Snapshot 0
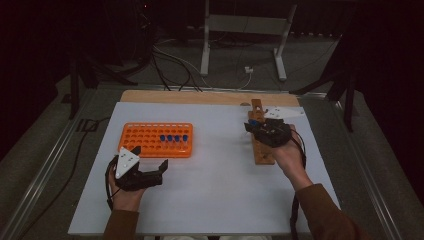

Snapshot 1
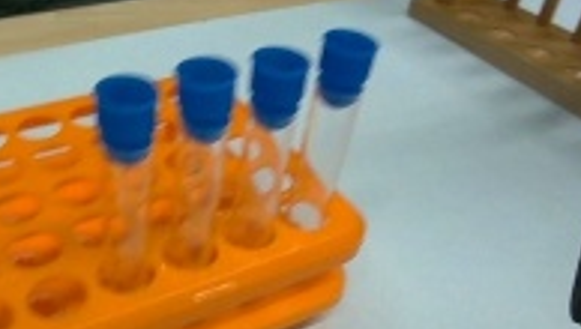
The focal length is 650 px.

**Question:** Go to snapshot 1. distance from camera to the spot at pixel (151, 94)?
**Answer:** ~159mm

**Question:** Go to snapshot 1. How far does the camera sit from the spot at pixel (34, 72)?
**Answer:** ~376mm

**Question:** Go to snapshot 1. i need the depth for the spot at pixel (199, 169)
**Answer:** ~183mm

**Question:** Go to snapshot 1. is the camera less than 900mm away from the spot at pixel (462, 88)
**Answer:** yes

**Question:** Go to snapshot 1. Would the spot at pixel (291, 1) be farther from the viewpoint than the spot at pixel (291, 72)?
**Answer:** yes

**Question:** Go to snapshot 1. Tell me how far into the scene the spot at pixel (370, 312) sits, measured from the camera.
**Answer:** ~265mm

